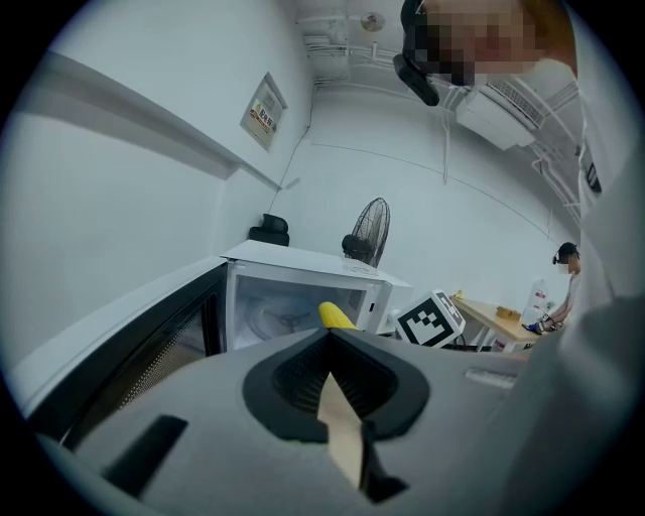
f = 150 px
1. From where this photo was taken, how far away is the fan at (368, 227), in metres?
About 1.089 metres
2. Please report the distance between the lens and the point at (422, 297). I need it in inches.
About 6.5 inches
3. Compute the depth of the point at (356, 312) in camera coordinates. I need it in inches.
About 14.3 inches
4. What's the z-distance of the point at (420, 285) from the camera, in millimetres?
About 1545 millimetres
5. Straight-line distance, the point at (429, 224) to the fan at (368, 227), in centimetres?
About 91.9 centimetres
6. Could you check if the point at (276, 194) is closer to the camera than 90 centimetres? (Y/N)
N
